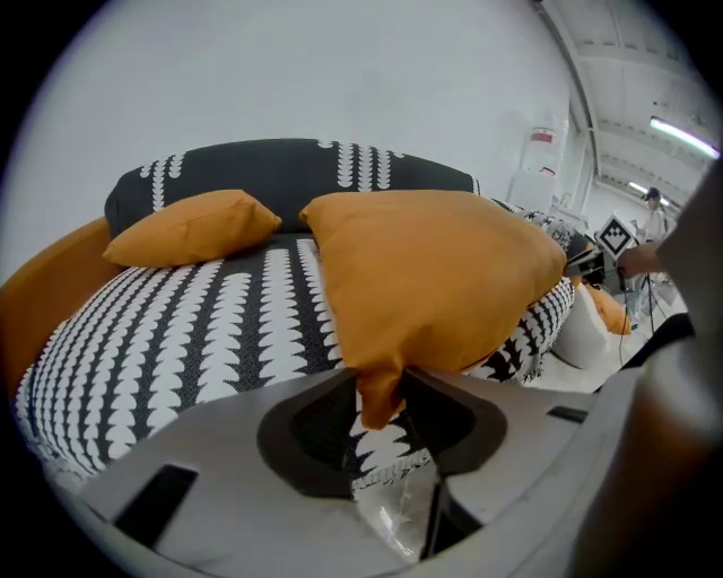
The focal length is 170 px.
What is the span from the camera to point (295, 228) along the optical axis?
45.8 centimetres

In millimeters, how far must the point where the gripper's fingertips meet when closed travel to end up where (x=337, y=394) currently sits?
42

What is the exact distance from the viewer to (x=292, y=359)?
0.432ft

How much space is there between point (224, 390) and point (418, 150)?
83.6cm

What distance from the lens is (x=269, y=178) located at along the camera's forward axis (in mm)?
378

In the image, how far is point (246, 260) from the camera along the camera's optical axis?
274mm

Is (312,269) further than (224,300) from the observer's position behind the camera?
Yes

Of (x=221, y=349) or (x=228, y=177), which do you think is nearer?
(x=221, y=349)

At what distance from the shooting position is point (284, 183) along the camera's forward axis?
399 millimetres

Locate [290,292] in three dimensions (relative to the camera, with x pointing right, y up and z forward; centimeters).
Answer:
(-10.1, -1.1, 21.1)

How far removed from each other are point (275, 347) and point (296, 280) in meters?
0.121

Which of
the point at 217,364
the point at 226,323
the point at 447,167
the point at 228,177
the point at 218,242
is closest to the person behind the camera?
the point at 217,364

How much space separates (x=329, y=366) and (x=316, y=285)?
0.130 meters

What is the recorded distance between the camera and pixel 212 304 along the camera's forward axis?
0.166 m

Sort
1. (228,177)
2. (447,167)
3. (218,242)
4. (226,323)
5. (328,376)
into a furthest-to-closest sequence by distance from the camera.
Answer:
1. (447,167)
2. (228,177)
3. (218,242)
4. (226,323)
5. (328,376)

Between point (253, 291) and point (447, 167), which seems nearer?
point (253, 291)

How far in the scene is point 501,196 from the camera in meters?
0.845

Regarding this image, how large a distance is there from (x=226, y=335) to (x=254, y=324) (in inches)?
1.21

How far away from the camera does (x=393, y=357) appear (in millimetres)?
95

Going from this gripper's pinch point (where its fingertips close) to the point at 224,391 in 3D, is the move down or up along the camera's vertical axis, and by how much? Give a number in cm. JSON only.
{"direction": "down", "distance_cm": 2.8}

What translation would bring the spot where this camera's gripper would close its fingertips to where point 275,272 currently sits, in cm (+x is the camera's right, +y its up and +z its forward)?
(-15.7, 7.3, 14.1)

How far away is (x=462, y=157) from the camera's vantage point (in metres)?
0.632

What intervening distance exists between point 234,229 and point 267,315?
186 mm

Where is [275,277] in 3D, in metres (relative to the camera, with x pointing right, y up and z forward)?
(-0.142, 0.011, 0.239)

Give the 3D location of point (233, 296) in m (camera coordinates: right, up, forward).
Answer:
(-0.173, -0.015, 0.185)

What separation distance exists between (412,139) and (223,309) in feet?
2.554

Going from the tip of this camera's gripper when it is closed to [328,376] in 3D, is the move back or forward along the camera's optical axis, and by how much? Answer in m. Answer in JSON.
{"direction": "back", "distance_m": 0.028}
